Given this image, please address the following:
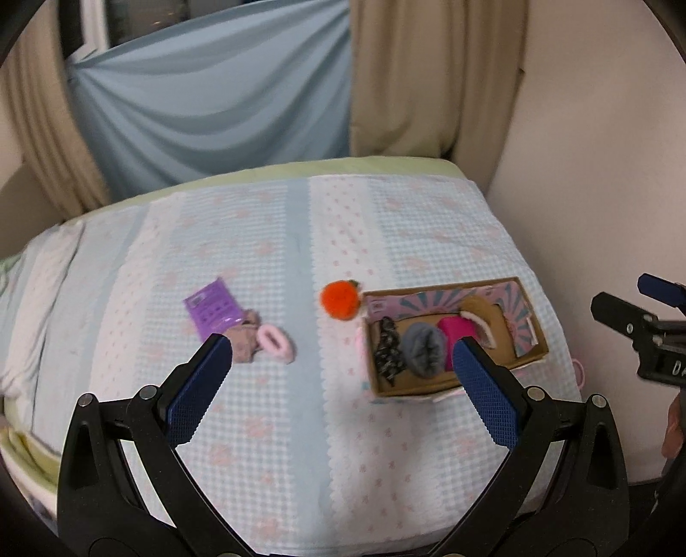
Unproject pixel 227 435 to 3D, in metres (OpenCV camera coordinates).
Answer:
(-0.205, 0.293, 0.367)

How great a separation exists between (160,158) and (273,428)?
1117mm

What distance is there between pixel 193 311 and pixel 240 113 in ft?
2.536

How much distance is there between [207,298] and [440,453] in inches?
22.59

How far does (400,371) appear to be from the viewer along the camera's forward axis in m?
0.411

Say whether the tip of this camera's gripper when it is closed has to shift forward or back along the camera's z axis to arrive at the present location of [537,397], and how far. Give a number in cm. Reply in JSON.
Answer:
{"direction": "back", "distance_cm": 7.2}

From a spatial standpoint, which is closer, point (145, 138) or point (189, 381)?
point (189, 381)

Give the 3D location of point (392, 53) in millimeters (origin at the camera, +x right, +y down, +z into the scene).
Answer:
(148, -647, 578)

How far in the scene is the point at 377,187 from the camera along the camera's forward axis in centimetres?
78.0

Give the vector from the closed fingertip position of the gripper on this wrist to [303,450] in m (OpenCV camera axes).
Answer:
(-0.064, 0.261, 0.225)

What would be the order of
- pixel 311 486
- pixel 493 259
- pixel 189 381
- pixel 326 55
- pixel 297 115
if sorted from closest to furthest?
pixel 189 381 < pixel 311 486 < pixel 493 259 < pixel 326 55 < pixel 297 115

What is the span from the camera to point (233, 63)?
26.47 inches

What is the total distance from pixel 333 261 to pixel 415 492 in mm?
504

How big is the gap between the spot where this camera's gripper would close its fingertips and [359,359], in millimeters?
355

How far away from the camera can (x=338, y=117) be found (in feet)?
3.087

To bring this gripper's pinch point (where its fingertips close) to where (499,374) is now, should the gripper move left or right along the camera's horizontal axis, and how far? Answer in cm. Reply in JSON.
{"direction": "right", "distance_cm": 5.4}

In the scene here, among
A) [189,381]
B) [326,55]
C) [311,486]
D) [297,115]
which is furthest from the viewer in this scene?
[297,115]

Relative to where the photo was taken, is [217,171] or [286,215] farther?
[217,171]

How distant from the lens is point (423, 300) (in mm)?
445

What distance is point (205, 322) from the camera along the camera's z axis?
516 mm

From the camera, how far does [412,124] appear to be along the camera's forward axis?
77.9cm

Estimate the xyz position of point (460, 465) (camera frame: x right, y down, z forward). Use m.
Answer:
(0.193, 0.320, 0.311)

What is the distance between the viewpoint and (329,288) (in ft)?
1.645

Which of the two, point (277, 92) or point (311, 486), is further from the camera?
point (277, 92)

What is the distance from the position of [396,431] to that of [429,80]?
905 mm

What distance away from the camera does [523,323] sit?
0.415 meters

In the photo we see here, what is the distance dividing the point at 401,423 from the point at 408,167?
2.640 feet
